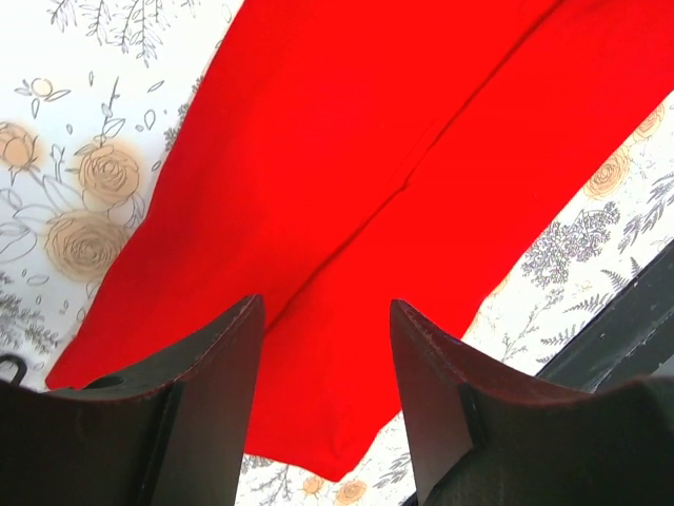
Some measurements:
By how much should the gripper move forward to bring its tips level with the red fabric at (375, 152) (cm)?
about 10.8 centimeters
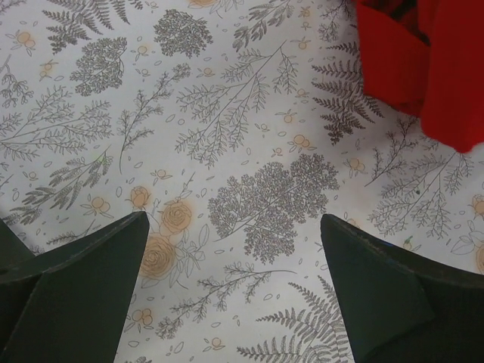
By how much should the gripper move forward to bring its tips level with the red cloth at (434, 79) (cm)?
about 9.8 centimeters
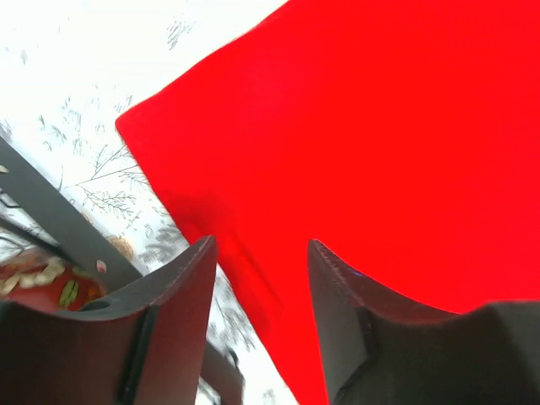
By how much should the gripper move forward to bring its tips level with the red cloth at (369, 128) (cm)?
about 14.5 centimeters
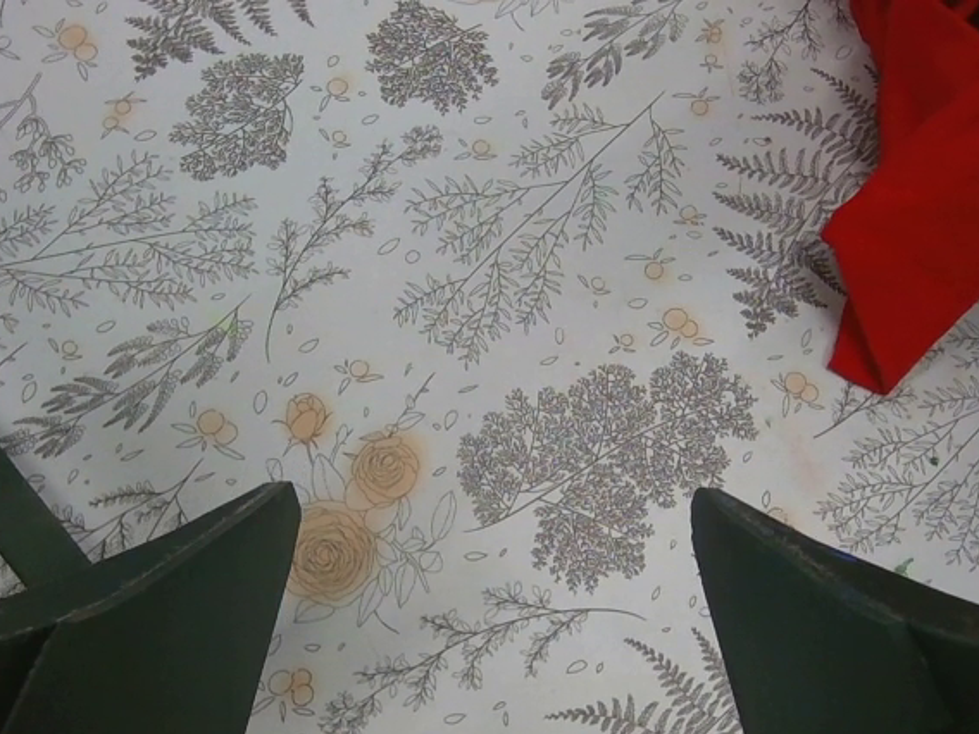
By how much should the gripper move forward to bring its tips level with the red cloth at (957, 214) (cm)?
about 14.9 centimeters
